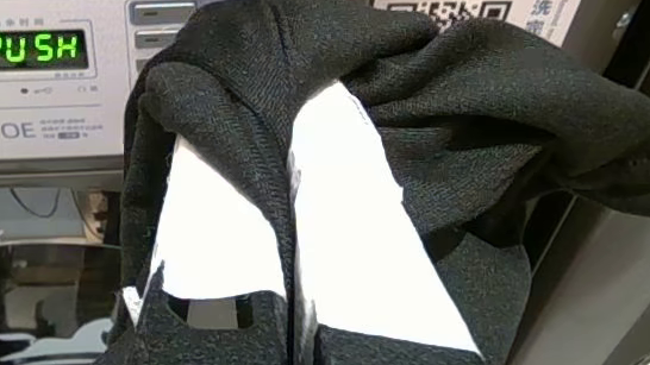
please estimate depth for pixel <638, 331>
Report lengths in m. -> 0.601 m
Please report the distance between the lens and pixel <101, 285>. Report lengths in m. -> 0.514 m
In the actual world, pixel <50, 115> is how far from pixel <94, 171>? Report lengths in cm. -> 4.7 cm
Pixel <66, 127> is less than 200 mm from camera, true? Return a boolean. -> false
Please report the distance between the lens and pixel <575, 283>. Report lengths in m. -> 0.592 m
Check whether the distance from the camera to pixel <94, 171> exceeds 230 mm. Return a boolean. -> true
